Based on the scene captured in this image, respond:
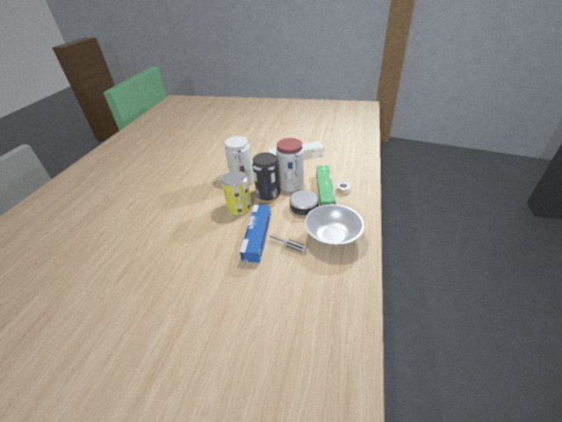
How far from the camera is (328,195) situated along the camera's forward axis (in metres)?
0.875

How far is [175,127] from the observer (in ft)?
4.545

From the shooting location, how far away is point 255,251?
2.394ft

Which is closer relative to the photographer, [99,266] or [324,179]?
[99,266]

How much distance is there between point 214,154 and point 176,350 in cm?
76.5

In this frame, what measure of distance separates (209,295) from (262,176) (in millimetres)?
362

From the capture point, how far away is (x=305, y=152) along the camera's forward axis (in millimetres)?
1090

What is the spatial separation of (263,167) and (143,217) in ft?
1.284

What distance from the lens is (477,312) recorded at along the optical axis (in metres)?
1.582

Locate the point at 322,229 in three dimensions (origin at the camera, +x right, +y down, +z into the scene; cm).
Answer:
(11.2, 4.9, 82.1)

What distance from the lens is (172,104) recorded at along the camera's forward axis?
1619 mm

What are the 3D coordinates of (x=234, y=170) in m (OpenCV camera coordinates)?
(-0.147, -0.128, 0.955)

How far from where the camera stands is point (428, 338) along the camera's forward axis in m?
1.490

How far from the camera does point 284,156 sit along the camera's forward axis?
879mm

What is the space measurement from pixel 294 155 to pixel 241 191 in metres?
0.187

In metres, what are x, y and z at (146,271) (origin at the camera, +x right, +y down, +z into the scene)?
(-0.331, 0.148, 0.748)

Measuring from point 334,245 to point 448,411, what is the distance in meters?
1.069

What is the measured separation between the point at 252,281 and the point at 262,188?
0.302 meters

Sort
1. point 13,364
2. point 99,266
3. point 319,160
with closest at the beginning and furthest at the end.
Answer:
point 13,364 → point 99,266 → point 319,160

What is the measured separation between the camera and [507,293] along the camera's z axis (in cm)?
165.8

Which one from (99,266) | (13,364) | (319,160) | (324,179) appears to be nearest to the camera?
(13,364)

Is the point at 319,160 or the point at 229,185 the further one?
the point at 319,160

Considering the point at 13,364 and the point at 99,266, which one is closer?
the point at 13,364
